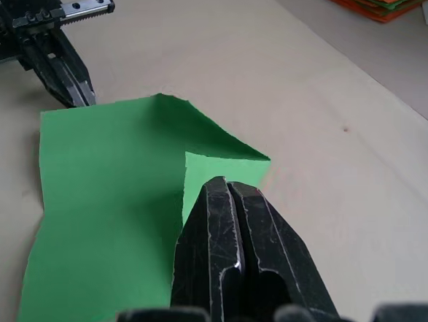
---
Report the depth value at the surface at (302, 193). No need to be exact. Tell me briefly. Roughly 18 cm from the viewpoint.
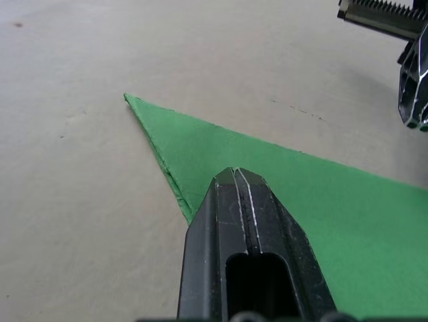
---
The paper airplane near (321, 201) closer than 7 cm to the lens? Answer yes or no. No
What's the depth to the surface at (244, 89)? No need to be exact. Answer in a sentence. Its depth is about 14 cm.
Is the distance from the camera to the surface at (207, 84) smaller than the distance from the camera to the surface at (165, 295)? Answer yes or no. No
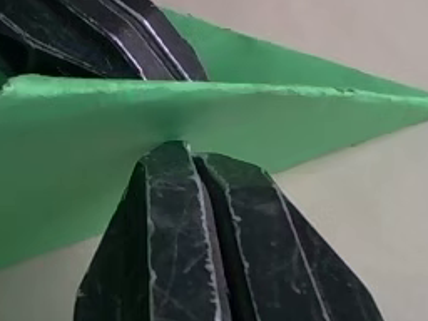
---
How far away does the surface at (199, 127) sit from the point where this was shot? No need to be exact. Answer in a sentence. I'd say 10 cm.
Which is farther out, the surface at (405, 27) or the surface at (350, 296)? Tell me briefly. Looks like the surface at (405, 27).
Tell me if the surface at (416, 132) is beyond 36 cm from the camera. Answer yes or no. No
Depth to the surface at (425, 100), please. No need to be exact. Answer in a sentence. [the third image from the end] The camera is 22 cm from the surface at (425, 100).
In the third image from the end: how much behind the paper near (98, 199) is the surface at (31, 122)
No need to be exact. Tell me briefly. Estimated 3 cm.
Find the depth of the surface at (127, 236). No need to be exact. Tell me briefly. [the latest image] Maybe 7 cm.
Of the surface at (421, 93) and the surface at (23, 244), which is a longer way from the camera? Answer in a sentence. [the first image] The surface at (421, 93) is more distant.
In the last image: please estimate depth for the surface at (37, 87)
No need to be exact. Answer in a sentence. I'd say 8 cm.
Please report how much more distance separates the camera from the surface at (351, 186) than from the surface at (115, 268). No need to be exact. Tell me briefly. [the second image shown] Close to 3 cm.
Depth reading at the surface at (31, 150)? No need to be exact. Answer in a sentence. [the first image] It's 19 cm away.
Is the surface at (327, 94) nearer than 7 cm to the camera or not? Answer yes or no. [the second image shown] No
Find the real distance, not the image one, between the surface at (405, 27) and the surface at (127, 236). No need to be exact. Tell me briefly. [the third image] Around 11 cm, point to point.
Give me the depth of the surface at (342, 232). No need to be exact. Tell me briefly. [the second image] Depth: 10 cm.
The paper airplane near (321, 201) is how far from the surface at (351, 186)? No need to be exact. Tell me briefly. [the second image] Roughly 2 cm in a straight line.
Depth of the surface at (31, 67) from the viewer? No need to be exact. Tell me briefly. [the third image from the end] About 20 cm.
